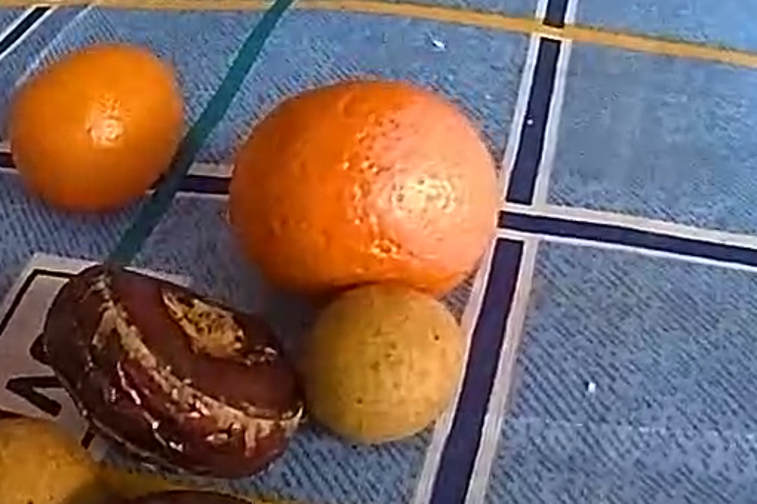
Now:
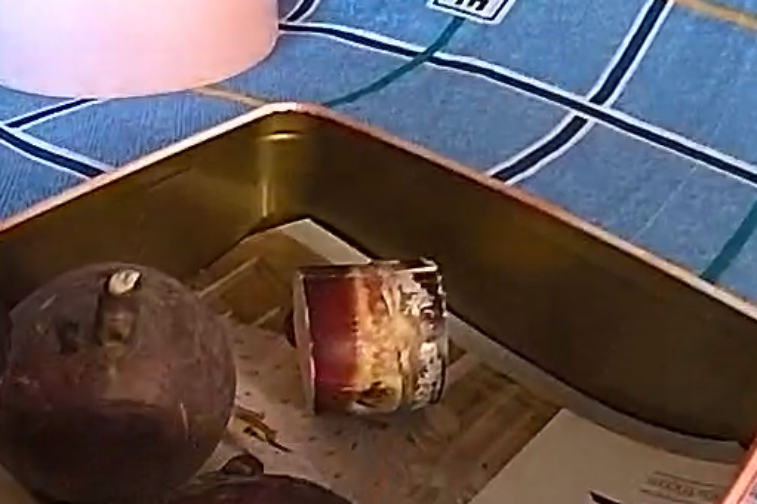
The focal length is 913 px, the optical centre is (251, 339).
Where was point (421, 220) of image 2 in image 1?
out of view
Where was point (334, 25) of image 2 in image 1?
out of view
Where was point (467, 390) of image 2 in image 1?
out of view
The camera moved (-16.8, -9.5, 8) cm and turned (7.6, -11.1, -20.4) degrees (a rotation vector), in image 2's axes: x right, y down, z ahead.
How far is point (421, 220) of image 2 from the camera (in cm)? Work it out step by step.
Match in image 1: out of view, so can't triangulate
Depth by eye ≈ 22.6 cm
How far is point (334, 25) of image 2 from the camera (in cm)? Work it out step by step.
Match in image 1: out of view, so can't triangulate
Depth by eye ≈ 39.8 cm
